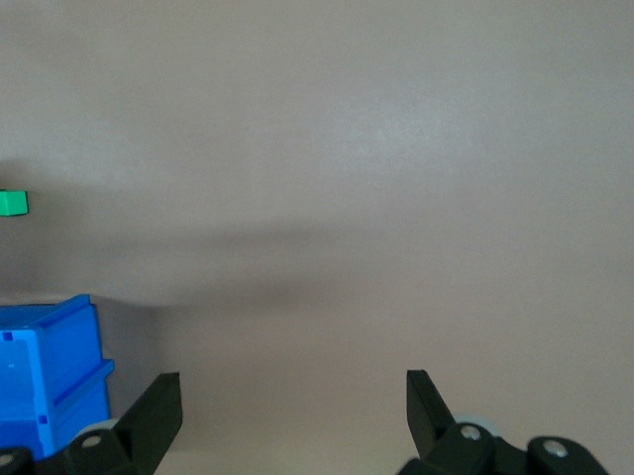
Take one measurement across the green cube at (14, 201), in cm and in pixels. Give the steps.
True size ≈ 4.0 cm
Edges: (14, 190), (14, 216)
Size in pixels = 216 - 190 = 26 px
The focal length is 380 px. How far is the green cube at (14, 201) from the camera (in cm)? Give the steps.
Distance from the camera = focal length * true size / size in pixels = 380 * 4.0 / 26 = 58.5 cm
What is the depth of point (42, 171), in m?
0.60
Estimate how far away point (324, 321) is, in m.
0.61
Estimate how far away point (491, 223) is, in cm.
57.2
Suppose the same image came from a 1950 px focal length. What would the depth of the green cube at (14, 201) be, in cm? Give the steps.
Distance from the camera = focal length * true size / size in pixels = 1950 * 4.0 / 26 = 300.0 cm
